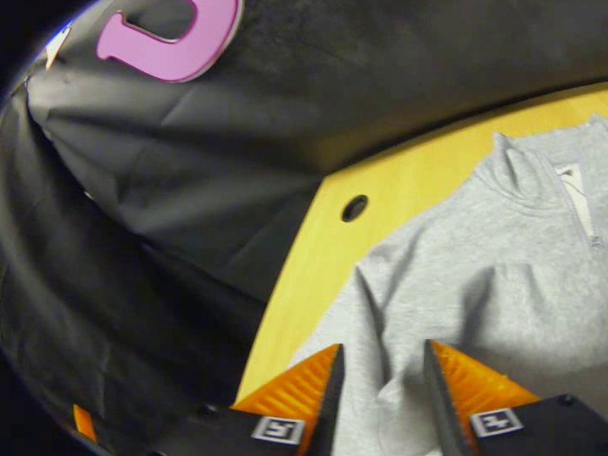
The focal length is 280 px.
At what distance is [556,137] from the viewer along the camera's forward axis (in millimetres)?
171

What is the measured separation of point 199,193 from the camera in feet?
1.81

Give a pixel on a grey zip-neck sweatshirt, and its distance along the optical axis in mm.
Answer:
[580,287], 108 mm

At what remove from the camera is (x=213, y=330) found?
813 mm

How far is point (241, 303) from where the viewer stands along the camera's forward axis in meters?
0.82

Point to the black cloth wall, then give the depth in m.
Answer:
(359, 67), 0.299 m

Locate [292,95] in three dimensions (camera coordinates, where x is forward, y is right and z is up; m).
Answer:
(0.363, -0.029, 0.222)

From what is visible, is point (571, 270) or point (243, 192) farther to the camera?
point (243, 192)

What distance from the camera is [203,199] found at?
56.4cm

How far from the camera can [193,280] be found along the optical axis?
760mm

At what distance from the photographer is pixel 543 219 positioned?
0.16 m

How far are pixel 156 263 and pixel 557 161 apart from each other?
89.3 centimetres

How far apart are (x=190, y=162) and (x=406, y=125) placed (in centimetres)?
40.2

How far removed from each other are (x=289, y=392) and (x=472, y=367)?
0.08 m

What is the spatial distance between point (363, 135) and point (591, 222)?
35.5cm

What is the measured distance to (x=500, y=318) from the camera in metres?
0.15

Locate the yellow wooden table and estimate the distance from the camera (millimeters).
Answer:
[411, 176], 351 millimeters

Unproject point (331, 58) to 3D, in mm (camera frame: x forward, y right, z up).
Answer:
(296, 17, 257)

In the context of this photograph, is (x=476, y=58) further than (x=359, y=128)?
No

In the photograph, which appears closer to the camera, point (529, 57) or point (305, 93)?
point (529, 57)
